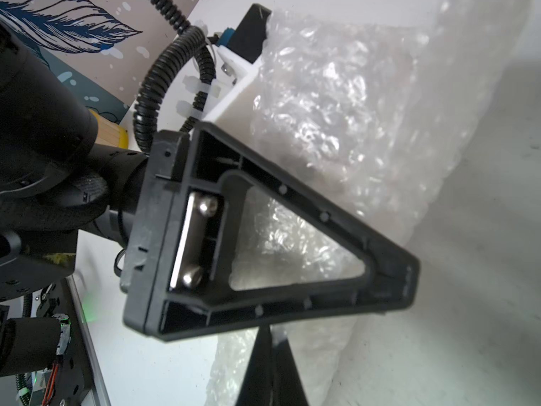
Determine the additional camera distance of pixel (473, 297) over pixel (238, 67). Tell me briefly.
3.1 centimetres more distance.

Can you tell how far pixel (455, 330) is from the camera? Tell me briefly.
The depth is 15.4 centimetres.

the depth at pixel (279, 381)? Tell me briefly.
I'd say 6.7 centimetres.

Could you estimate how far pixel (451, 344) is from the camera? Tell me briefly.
15.4 centimetres, roughly.

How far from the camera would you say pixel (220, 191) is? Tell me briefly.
8.8 centimetres.

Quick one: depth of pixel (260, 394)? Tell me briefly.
6.3 centimetres, roughly.

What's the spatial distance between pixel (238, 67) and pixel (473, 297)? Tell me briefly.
Around 19.4 centimetres, point to point.

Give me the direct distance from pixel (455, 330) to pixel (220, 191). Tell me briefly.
Best guess: 17.3 centimetres.

